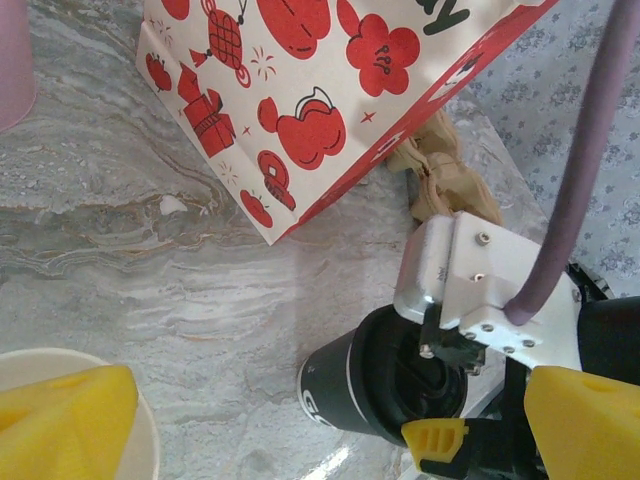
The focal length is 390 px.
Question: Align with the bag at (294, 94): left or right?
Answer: To reach the bag at (294, 94), the hand has to go left.

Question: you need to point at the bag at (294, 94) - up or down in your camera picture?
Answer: For the jaws to point directly at the bag at (294, 94), the camera frame direction is up.

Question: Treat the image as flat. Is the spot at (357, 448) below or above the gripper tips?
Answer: The spot at (357, 448) appears below the gripper tips in the image.

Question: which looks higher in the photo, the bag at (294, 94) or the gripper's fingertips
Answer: The bag at (294, 94) is higher in the photo.

